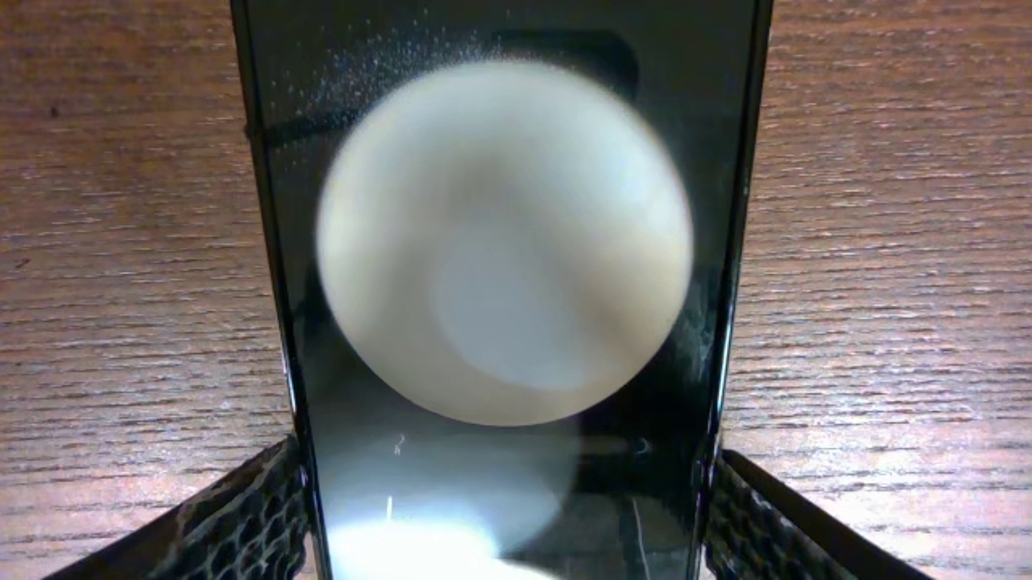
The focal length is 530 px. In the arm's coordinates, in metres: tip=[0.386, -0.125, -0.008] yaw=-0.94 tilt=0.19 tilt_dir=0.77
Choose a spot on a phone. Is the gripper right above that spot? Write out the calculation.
Phone: at (578, 490)
Where the gripper would land: (511, 476)
Error right in the image ≈ 0.012 m
Error up in the image ≈ -0.001 m
Image right, in the arm's axes = (cos(yaw), sin(yaw)) = (cos(-0.94), sin(-0.94)) = (0.590, -0.808)
Image up, in the arm's axes = (-sin(yaw), cos(yaw)) = (0.808, 0.590)
Move = error right · image right + error up · image up = 0.012 · (0.590, -0.808) + (-0.001) · (0.808, 0.590) = (0.006, -0.010) m
Goal = tip + move = (0.386, -0.125) + (0.006, -0.010) = (0.392, -0.135) m
Length of the move = √(0.006² + (-0.010)²) = 0.012 m
Lined up (within 0.02 m)? 0.012 < 0.02, so yes
